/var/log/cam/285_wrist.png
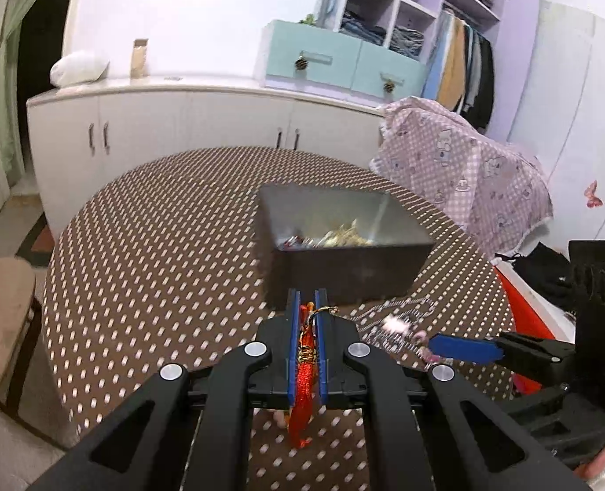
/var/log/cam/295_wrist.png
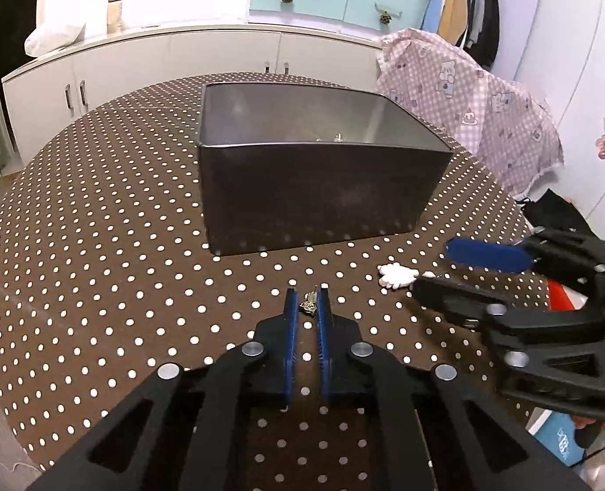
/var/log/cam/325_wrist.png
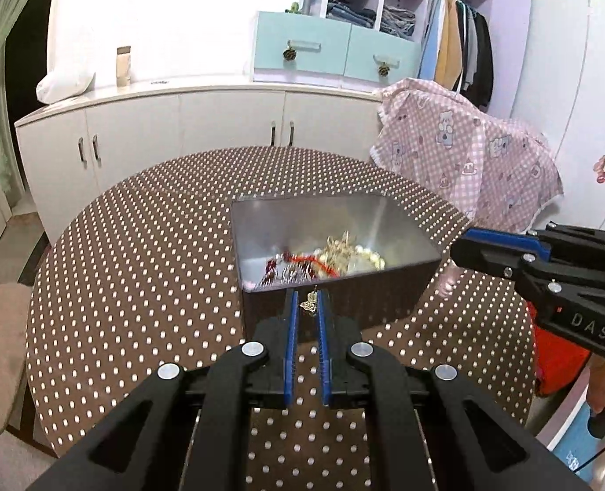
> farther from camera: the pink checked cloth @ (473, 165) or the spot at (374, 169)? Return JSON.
{"estimate": "pink checked cloth @ (473, 165)"}
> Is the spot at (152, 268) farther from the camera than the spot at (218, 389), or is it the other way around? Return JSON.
{"estimate": "spot at (152, 268)"}
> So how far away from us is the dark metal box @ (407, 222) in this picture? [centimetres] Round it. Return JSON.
{"estimate_cm": 22}
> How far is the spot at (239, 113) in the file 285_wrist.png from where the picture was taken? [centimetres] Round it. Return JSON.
{"estimate_cm": 88}
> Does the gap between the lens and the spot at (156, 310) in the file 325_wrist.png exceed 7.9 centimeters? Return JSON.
{"estimate": true}
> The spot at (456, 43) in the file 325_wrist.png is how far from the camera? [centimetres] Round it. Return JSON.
{"estimate_cm": 83}
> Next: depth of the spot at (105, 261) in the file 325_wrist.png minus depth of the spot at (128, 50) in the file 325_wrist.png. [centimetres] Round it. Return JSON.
{"estimate_cm": -56}
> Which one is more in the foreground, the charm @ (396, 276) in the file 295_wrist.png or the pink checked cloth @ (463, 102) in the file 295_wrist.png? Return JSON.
{"estimate": "charm"}
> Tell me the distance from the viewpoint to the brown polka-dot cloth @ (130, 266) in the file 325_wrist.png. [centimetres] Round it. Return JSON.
{"estimate_cm": 22}
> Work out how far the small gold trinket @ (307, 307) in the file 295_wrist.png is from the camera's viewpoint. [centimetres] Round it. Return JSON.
{"estimate_cm": 13}
